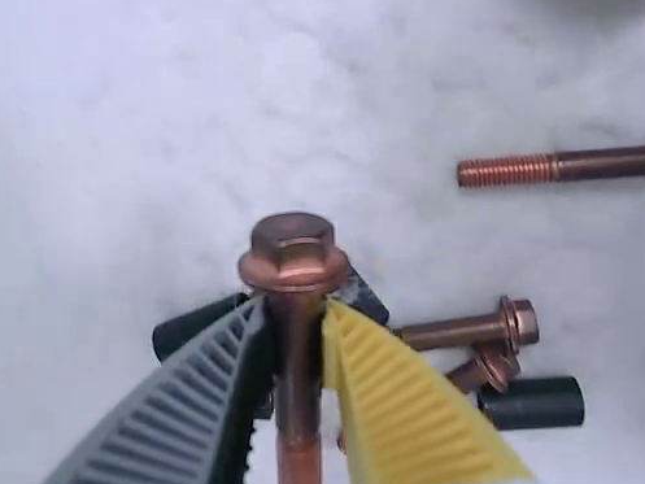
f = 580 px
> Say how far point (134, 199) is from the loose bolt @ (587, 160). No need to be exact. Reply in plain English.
15cm
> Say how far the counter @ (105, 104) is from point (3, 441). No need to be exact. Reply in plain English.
16cm
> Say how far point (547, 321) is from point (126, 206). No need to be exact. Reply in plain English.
15cm
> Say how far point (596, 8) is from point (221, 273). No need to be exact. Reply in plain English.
15cm
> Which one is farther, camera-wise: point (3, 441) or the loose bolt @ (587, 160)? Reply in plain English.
Point (3, 441) is further away.
